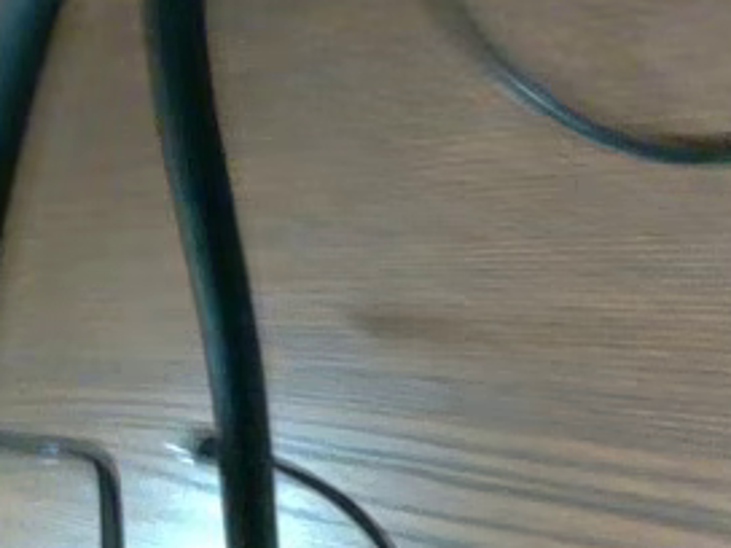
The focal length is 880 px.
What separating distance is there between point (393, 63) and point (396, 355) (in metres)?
0.08

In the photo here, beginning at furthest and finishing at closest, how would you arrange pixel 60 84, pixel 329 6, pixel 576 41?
pixel 60 84
pixel 329 6
pixel 576 41

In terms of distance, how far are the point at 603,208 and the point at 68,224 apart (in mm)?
190

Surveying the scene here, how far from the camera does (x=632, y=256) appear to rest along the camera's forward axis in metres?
0.21

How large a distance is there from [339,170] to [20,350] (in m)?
0.17

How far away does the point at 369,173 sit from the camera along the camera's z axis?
0.24m

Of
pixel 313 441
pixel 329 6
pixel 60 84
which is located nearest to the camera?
pixel 329 6

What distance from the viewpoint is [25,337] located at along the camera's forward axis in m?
0.33

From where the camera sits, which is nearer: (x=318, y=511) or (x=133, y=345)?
(x=318, y=511)

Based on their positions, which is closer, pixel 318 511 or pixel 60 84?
pixel 318 511

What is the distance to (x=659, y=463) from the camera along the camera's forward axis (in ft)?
0.69

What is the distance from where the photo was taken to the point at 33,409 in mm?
337

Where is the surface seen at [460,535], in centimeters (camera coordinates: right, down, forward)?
(2.6, 7.3, 24.1)

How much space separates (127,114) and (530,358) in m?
0.15

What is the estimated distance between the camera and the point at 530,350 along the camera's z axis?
0.729ft

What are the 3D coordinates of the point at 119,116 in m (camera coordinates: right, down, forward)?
(-0.081, -0.052, 0.286)

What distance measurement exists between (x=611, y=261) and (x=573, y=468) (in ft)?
0.17

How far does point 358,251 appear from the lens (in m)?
0.24

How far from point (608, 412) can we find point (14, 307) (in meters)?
0.23

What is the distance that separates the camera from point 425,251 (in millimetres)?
234

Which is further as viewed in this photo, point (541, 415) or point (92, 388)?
point (92, 388)

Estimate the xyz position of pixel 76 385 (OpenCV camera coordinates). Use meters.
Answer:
(-0.110, 0.042, 0.320)

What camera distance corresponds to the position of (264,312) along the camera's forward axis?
0.27 m
